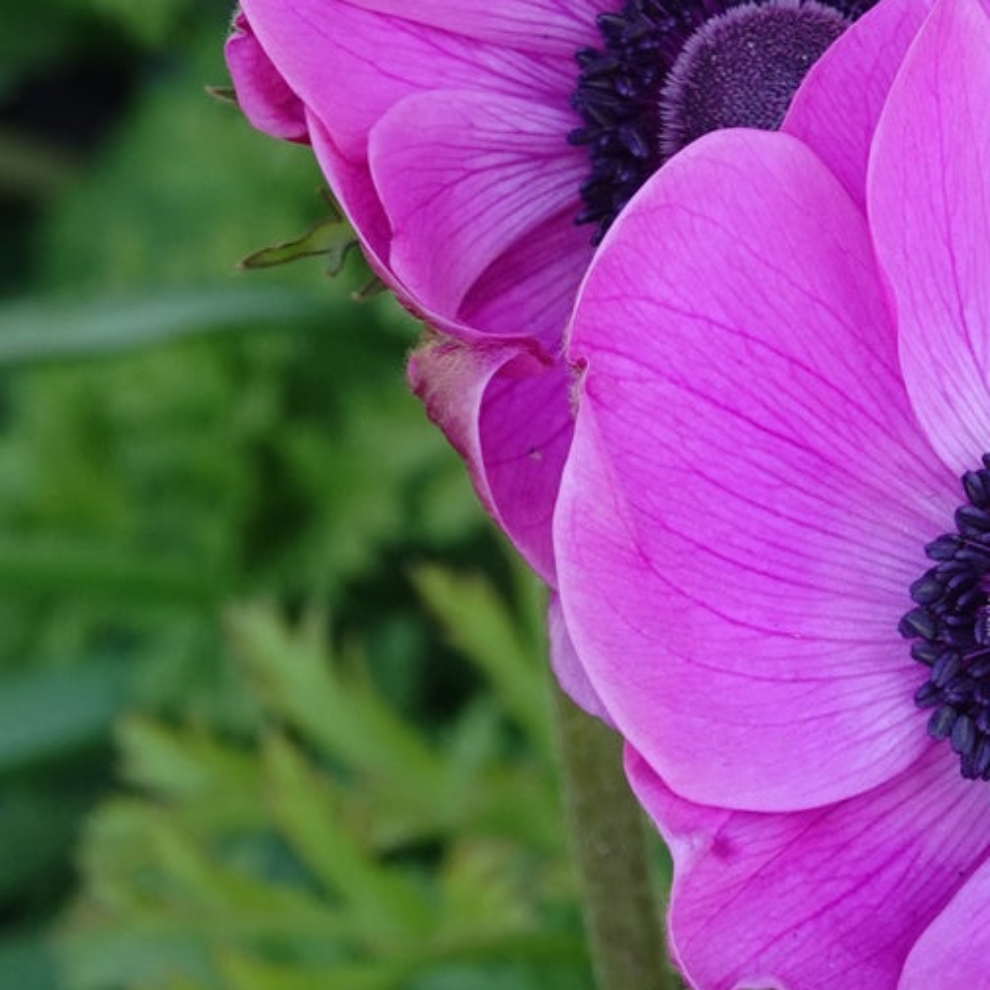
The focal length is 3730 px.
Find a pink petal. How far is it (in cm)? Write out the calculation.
Location: (745, 484)
Edges: (721, 136), (769, 808)
Apparent size = √((769 − 721)² + (808 − 136)²) = 674 px
Actual size ≈ 3.9 cm
Distance from the camera = focal length × actual size ÷ apparent size = 3730 × 3.9 ÷ 674 = 21.6 cm
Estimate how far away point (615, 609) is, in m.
0.210
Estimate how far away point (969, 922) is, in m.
0.221
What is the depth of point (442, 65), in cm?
23.1
